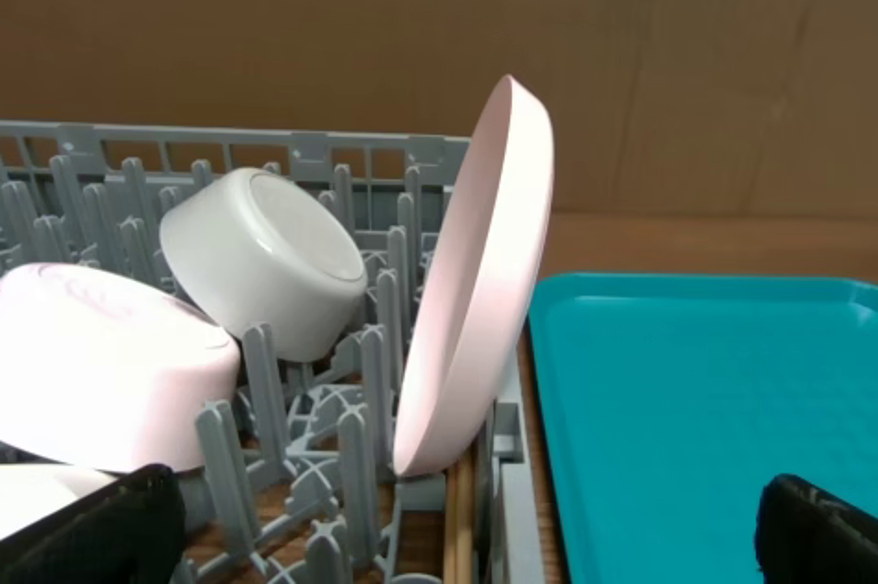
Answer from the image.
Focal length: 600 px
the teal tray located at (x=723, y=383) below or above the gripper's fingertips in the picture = above
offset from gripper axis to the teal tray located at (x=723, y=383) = right: 6.4 in; down: 6.0 in
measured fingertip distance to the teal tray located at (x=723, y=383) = 13.1 in
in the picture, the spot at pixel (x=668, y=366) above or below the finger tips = above
